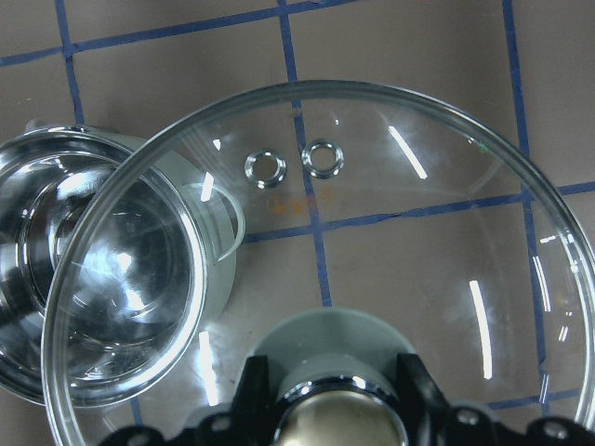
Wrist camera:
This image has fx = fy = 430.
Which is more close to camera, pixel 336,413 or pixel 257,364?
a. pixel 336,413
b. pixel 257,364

a

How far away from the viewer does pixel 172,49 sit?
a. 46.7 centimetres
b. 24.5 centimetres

a

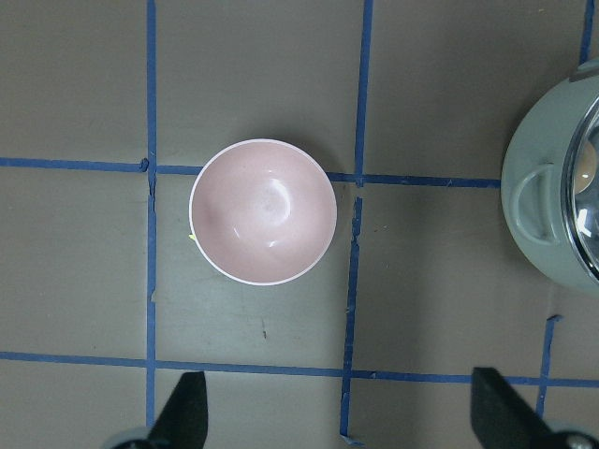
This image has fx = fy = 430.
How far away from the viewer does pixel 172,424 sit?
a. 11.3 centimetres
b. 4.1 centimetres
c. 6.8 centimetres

a

